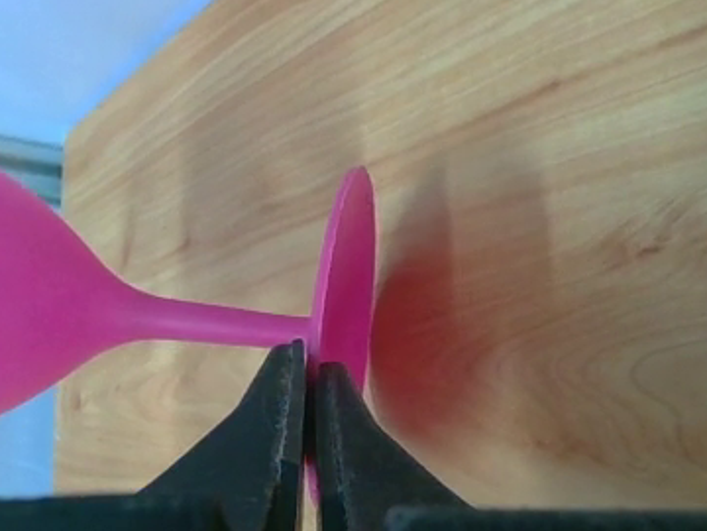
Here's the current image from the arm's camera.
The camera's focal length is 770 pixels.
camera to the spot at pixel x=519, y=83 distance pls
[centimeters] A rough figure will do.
18

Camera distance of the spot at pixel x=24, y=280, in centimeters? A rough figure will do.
16

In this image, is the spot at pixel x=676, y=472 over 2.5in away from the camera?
yes

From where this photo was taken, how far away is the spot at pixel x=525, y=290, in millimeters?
168

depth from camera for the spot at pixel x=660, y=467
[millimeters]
141

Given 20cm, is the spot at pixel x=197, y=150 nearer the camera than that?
no

